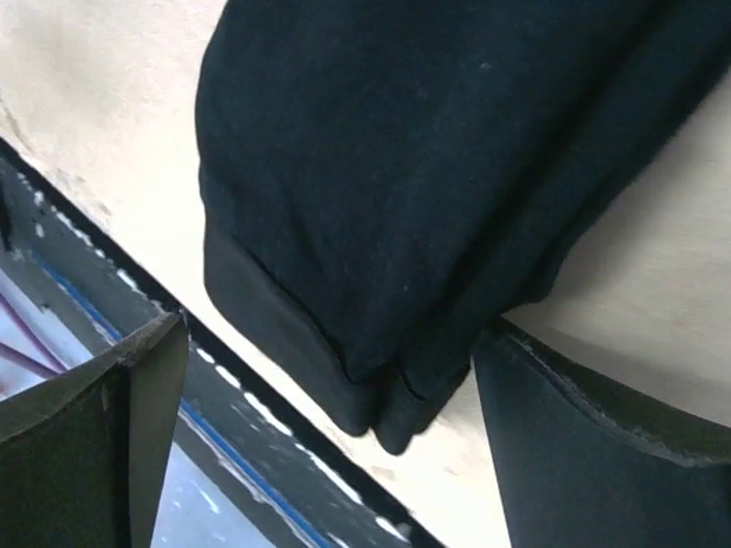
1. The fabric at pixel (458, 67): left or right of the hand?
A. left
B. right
B. right
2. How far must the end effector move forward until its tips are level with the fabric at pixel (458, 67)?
0.8 centimeters.
